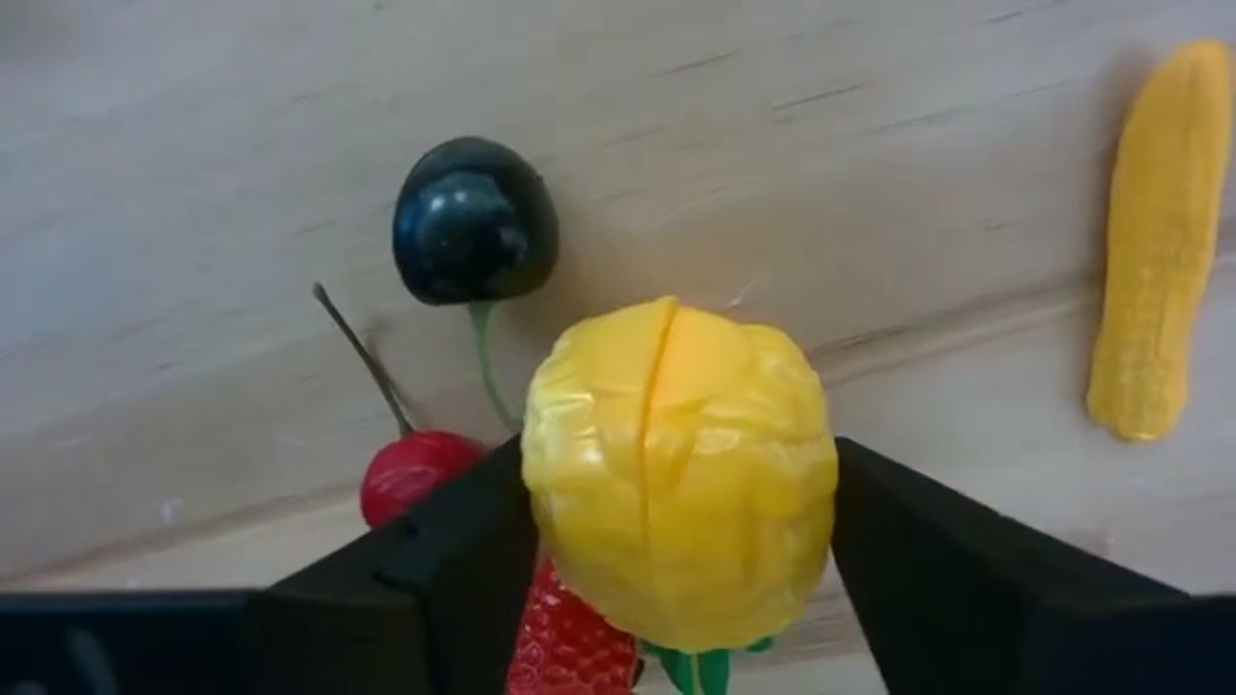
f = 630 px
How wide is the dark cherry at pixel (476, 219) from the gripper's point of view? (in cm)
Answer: 2.4 cm.
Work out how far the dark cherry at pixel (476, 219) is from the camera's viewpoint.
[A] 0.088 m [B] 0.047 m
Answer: [A] 0.088 m
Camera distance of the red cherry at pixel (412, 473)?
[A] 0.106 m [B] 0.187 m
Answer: [A] 0.106 m
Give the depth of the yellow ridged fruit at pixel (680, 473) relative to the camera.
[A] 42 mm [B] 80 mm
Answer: [B] 80 mm
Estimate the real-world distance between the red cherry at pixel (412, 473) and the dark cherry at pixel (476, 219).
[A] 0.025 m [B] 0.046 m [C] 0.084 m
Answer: [B] 0.046 m
